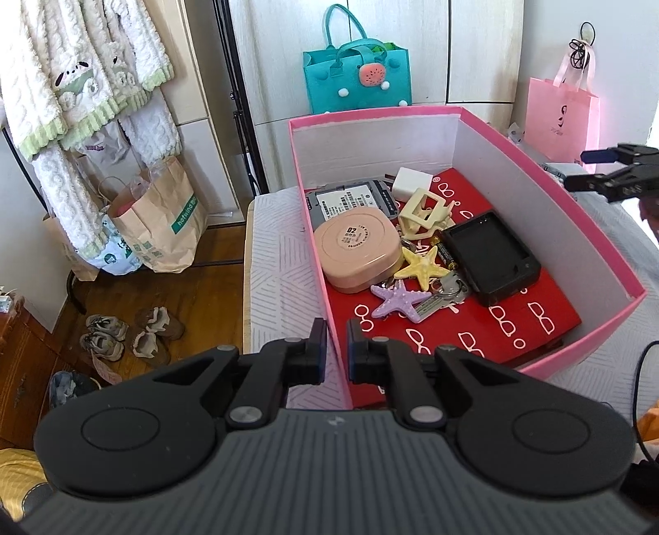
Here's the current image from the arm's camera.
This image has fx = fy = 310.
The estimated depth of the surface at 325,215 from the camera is 32.4 centimeters.
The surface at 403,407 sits 6.1 centimeters from the camera.
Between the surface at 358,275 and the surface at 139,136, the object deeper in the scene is the surface at 139,136.
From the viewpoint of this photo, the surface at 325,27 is 77.0 centimeters away.
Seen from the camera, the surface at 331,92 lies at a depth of 76.8 centimeters.
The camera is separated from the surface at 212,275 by 120.3 centimeters.
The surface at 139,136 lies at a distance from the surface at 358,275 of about 106.2 centimeters.
